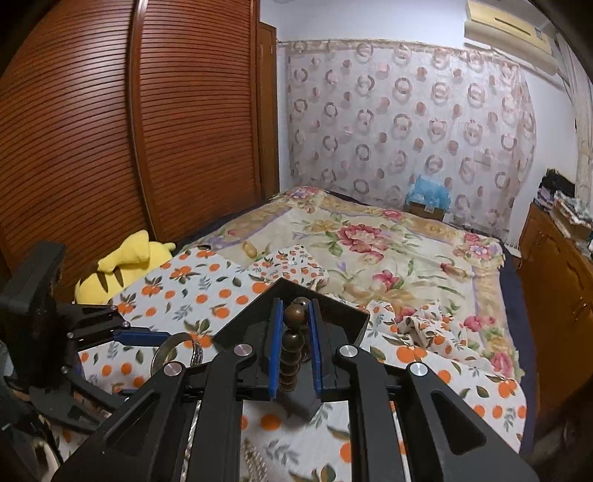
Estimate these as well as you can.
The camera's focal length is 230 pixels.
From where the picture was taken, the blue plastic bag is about 1626 millimeters away.
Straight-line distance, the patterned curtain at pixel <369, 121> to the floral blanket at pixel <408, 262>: 1398 millimeters.
